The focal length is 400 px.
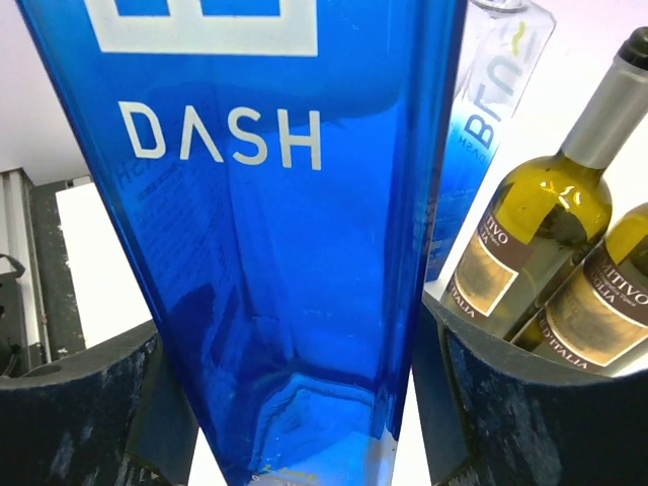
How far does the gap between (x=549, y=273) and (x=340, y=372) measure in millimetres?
236

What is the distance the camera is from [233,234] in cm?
7.3

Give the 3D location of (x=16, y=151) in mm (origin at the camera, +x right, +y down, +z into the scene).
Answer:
(-396, -120, 501)

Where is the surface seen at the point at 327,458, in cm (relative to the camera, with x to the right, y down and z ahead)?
(0.0, 6.4, 11.9)

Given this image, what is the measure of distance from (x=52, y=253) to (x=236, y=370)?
1.501 ft

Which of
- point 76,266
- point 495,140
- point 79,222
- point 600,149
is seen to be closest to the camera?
point 600,149

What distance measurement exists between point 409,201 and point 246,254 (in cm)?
3.2

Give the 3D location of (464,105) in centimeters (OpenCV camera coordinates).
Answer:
(9.6, -9.8, 27.7)

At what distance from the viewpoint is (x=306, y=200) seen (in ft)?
0.22

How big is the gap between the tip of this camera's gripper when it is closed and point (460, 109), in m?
0.20

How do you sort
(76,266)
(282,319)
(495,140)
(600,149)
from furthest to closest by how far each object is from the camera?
1. (76,266)
2. (495,140)
3. (600,149)
4. (282,319)

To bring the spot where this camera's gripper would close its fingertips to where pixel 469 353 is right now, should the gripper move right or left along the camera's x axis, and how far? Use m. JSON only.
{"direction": "right", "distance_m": 0.034}

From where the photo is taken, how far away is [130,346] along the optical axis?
0.09 metres

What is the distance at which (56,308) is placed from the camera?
0.40m

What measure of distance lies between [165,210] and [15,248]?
0.49m

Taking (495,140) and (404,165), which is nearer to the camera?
(404,165)

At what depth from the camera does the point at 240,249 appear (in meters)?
0.07

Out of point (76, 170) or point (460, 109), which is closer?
point (460, 109)

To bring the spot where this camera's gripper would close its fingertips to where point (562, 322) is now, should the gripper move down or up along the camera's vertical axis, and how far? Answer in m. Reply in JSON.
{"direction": "down", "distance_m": 0.040}

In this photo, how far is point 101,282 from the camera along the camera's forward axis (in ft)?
1.38

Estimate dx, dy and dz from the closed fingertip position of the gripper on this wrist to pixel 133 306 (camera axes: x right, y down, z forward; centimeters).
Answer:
(-19.2, 4.3, 25.5)

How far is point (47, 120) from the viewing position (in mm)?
495

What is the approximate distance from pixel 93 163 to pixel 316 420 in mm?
82

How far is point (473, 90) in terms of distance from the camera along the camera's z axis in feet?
0.88

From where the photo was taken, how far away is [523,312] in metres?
0.31

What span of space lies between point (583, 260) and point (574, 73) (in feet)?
1.45

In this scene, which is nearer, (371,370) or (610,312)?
(371,370)
